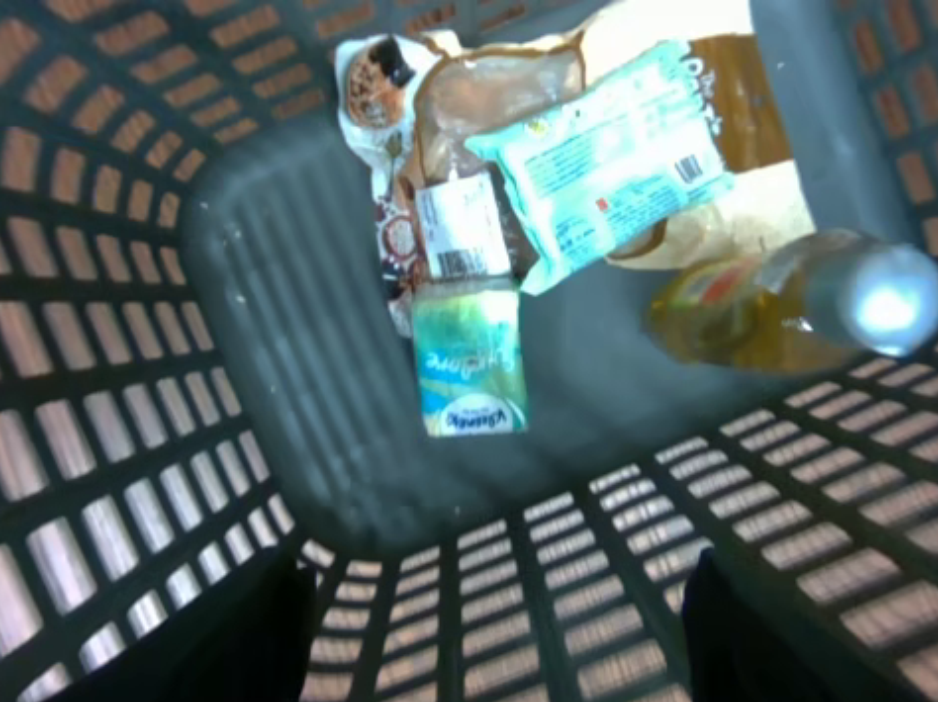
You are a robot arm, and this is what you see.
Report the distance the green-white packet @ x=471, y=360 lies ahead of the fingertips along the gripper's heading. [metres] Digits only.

0.202

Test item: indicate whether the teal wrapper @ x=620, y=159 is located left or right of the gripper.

right

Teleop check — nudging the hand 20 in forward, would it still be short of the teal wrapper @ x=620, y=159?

no

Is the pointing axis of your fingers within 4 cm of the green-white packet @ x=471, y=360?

no

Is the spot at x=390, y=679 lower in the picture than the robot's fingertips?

yes

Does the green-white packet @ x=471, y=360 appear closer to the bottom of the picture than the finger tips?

no

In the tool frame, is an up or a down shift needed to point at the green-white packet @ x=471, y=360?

down

